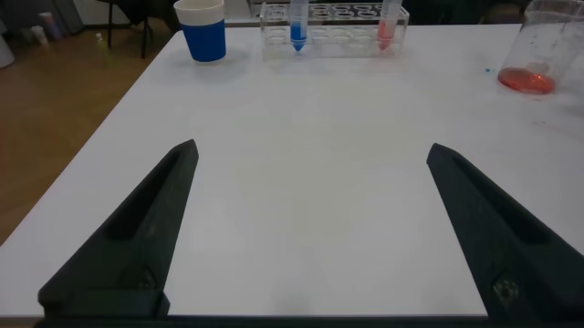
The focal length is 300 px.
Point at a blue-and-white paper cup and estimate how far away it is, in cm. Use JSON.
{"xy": [195, 23], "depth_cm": 44.4}
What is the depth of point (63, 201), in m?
0.287
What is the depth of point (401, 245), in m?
0.246
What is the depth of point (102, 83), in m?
1.967
